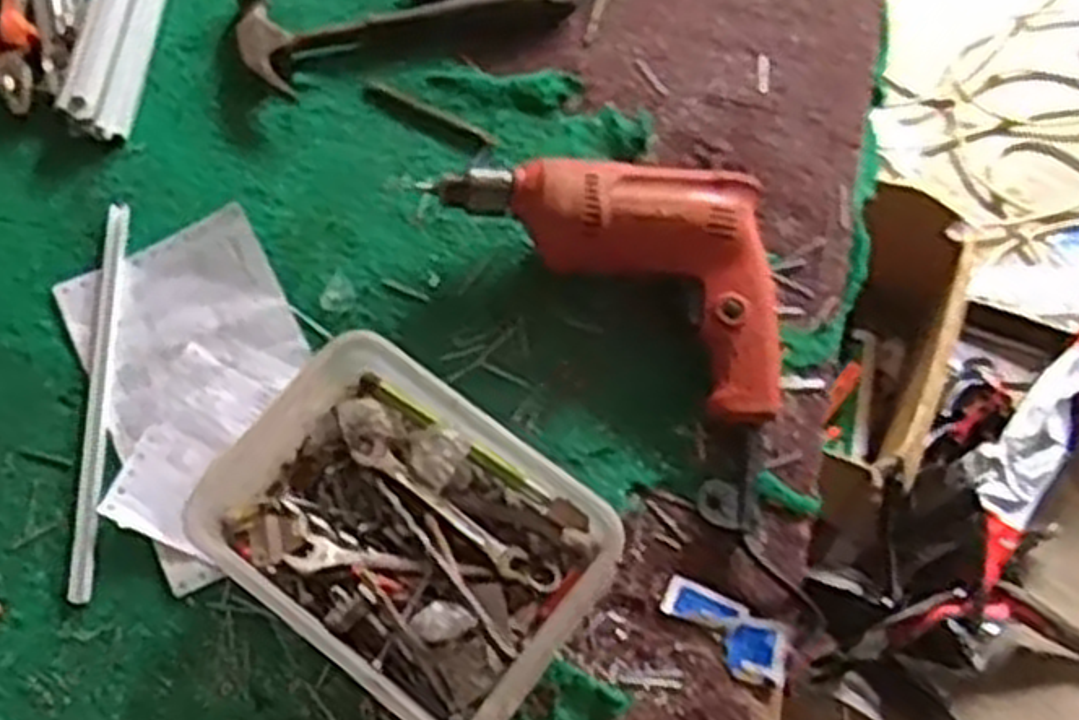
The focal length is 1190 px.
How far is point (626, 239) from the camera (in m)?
0.75
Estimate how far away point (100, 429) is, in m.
0.76
